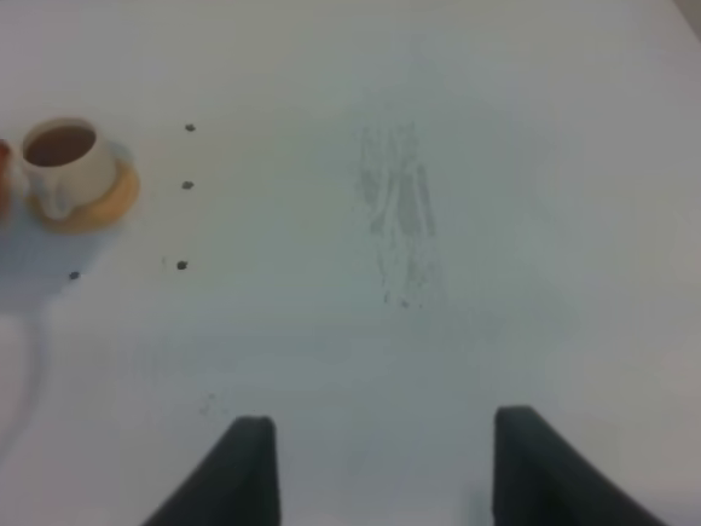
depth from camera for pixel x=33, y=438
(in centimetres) Roughly 38.6 centimetres.
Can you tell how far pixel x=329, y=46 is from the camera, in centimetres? 60.4 centimetres, roughly.
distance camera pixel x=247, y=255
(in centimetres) Estimated at 46.2 centimetres.
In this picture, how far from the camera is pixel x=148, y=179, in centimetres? Approximately 51.0 centimetres.
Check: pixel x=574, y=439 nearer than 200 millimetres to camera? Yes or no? No.
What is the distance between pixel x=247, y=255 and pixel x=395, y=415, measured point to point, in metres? approx 0.145 metres
